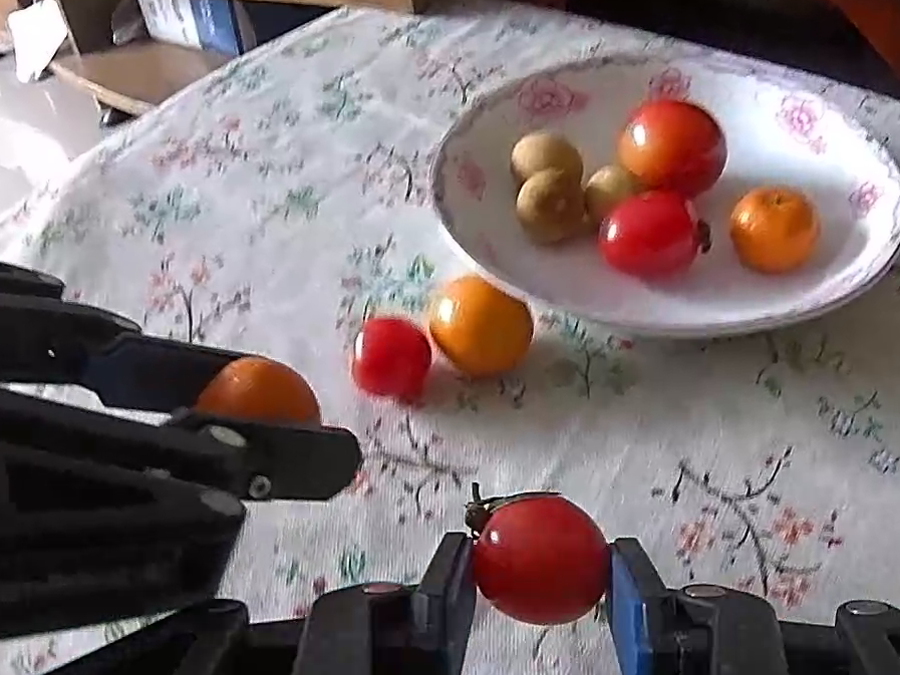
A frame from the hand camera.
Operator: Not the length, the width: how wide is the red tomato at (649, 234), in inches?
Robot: 1.3 in
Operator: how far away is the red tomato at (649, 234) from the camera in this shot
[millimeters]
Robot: 248 mm
